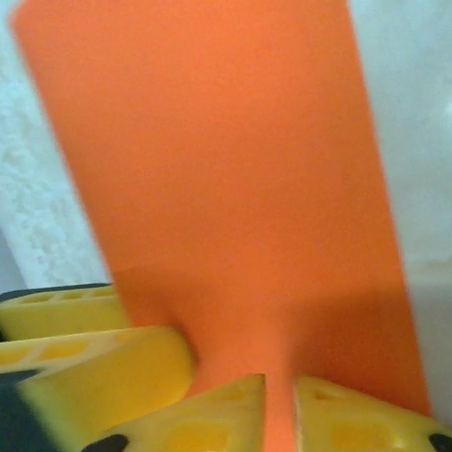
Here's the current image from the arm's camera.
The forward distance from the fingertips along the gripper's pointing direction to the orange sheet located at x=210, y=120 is 0.020 m.
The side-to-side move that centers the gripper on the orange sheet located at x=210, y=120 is 0.015 m left.
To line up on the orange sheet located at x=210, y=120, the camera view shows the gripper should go up.
